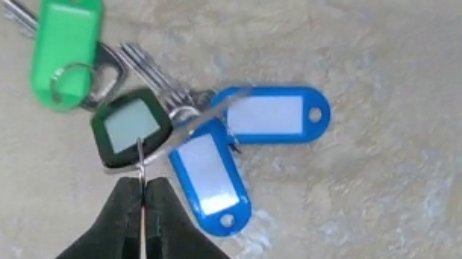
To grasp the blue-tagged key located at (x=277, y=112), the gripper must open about 2.2 cm.
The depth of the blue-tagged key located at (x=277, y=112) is 22.8 cm.
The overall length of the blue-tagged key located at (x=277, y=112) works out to 4.2 cm.
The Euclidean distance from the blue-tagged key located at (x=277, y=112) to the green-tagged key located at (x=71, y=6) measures 8.7 cm.
